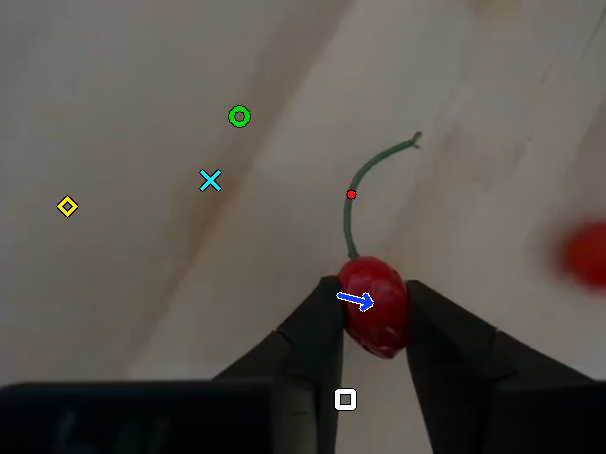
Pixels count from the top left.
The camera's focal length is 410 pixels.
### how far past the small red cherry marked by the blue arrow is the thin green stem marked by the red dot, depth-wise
0.030m

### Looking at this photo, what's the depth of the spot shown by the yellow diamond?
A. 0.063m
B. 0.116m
B. 0.116m

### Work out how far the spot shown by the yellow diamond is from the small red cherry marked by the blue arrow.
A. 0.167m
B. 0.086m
B. 0.086m

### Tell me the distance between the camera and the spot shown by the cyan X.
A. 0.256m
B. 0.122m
B. 0.122m

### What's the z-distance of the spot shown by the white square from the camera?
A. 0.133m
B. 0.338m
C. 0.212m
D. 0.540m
A. 0.133m

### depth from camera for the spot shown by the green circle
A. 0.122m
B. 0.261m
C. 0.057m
A. 0.122m

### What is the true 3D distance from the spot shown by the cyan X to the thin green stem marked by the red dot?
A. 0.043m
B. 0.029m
A. 0.043m

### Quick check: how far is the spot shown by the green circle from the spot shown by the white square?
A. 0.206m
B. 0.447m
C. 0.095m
C. 0.095m

